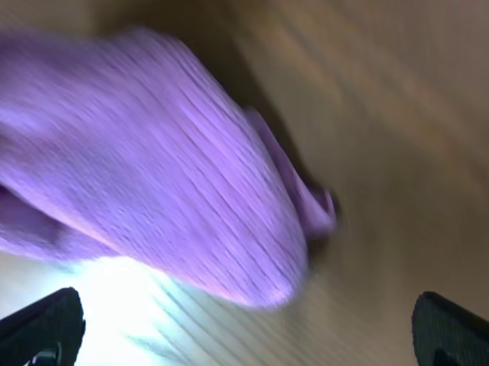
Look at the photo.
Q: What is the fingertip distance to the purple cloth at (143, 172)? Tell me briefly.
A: Distance from the fingertips to the purple cloth: 0.114 meters.
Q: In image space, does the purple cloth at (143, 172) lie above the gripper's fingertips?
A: Yes.
